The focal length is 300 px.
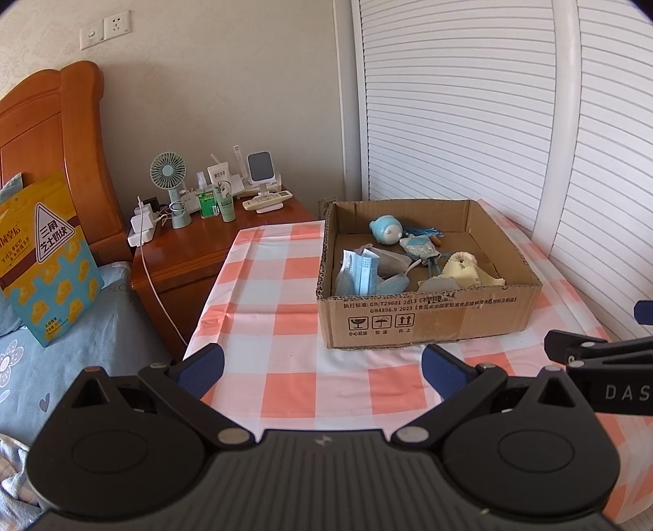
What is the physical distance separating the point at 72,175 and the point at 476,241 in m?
0.95

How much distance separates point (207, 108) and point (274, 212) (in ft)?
1.40

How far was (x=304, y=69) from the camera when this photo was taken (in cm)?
85.5

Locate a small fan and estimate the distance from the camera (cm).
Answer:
[167, 174], 70.9 cm

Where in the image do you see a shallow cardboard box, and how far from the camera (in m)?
[428,319], 0.306 m

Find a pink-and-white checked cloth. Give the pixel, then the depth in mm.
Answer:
(277,286), 447 mm

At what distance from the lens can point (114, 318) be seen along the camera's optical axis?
0.54 m

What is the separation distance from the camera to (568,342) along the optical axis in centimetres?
12.2

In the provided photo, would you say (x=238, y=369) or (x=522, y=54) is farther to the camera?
(x=522, y=54)

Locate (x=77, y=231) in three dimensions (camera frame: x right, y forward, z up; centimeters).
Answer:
(-54.6, 51.4, 9.7)

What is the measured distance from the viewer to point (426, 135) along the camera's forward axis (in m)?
0.74

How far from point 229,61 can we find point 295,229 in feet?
2.12

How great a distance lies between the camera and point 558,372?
7.4 cm

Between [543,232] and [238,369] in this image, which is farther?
[543,232]

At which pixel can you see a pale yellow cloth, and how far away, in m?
(465, 274), 0.369 m

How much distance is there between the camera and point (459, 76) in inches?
21.43

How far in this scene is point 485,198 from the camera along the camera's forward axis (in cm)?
62.9

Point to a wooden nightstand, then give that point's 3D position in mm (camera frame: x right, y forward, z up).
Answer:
(183, 253), at (-324, 663, 50)

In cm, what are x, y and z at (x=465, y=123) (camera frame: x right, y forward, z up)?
(33.6, 59.7, 35.7)

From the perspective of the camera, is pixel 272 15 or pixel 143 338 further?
pixel 272 15

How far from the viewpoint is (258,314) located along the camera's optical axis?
1.314 feet

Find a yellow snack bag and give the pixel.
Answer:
(41, 253)

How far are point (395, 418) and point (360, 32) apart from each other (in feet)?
3.53
